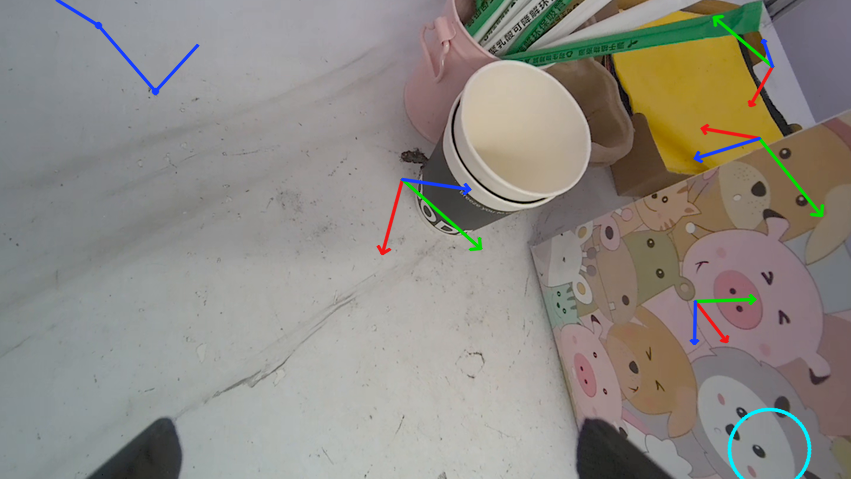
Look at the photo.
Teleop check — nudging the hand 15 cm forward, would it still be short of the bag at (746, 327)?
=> No
